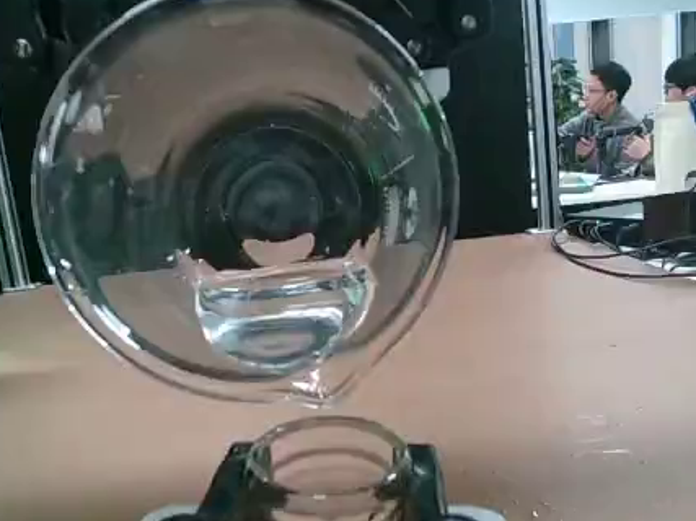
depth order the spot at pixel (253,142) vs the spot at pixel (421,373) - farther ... the spot at pixel (421,373)
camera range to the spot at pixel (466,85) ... 1.34 m
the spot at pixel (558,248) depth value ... 1.17 m
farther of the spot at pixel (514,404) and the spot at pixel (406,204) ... the spot at pixel (514,404)
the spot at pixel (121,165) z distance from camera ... 0.17 m
